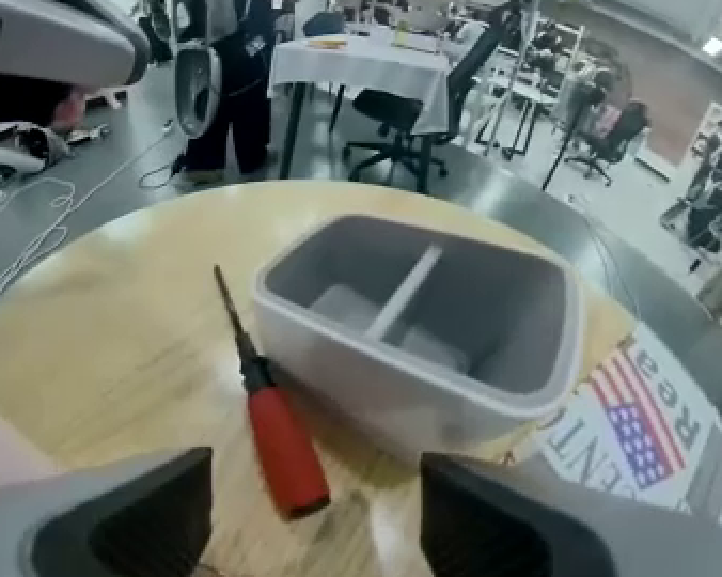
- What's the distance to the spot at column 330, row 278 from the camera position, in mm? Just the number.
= 203
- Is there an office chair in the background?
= Yes, there is a black office chair in the background.
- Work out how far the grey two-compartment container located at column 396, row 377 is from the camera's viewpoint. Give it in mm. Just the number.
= 105
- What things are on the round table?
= A screwdriver, a divided container and printed material with a flag.
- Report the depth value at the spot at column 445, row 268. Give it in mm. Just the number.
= 169
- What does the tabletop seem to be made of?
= The tabletop seems to be made of light wood.
